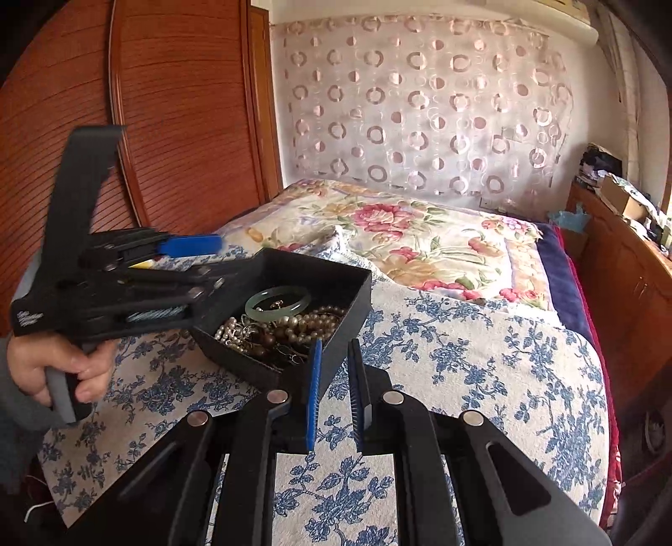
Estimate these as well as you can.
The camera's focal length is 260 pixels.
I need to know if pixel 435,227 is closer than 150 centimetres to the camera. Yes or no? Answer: yes
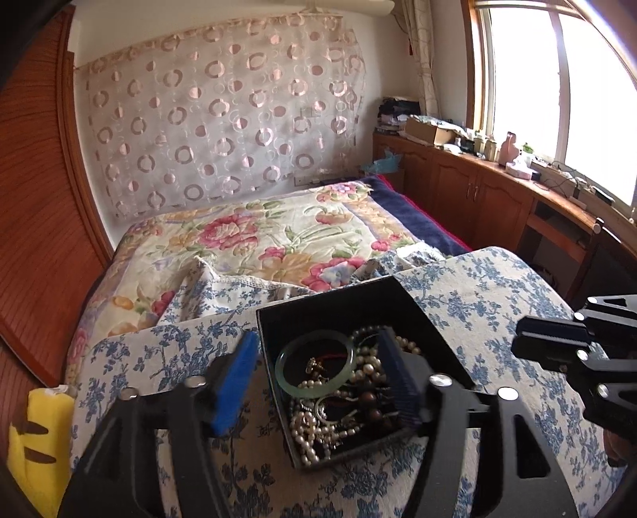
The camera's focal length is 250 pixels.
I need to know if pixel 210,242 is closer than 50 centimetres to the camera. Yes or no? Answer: no
